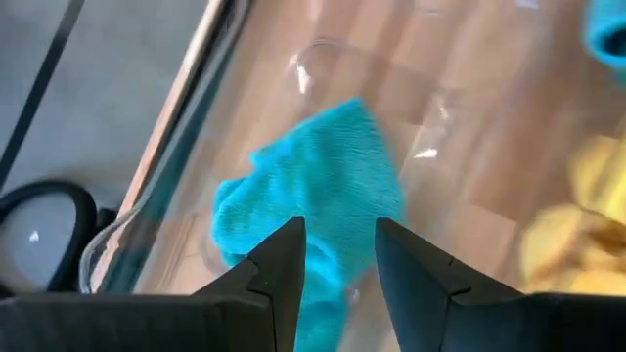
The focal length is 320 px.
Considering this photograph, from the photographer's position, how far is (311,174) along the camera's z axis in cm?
20.4

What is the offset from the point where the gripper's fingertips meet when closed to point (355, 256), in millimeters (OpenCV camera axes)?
(14, 27, 79)

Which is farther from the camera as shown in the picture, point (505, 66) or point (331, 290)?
point (505, 66)

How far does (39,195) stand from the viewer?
4.409 feet

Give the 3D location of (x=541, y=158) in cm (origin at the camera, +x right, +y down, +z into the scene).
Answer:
(16.7, -1.5, 23.2)

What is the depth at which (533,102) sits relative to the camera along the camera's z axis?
0.776 feet

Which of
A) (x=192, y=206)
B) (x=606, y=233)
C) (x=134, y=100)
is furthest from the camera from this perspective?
(x=134, y=100)

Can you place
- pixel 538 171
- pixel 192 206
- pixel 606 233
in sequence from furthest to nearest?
pixel 192 206 → pixel 538 171 → pixel 606 233

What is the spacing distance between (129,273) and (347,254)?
207 millimetres

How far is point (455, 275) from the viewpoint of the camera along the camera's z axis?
0.066m

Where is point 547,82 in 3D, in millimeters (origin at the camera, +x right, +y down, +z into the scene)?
(175, -73, 236)

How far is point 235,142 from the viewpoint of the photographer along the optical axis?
0.275m

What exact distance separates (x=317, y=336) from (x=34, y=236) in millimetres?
1660

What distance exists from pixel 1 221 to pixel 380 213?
6.036ft

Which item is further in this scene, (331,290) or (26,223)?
(26,223)

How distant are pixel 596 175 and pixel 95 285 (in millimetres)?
373

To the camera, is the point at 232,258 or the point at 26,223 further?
the point at 26,223

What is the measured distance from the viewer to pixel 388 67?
0.258 meters

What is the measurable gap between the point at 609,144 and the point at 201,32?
307 millimetres

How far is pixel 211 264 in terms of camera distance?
26.8 cm

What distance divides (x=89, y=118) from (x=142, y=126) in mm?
269

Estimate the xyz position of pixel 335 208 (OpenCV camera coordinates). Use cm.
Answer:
(1.2, 1.8, 20.0)

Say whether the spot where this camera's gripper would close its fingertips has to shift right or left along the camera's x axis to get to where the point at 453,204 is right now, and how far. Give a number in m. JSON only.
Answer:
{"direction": "right", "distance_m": 0.094}

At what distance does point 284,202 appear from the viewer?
0.678ft

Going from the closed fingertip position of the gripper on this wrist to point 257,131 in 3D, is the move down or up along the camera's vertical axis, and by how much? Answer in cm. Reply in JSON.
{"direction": "up", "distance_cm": 6.0}

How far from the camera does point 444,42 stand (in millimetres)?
253

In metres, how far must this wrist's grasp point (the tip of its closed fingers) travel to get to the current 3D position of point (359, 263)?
0.086
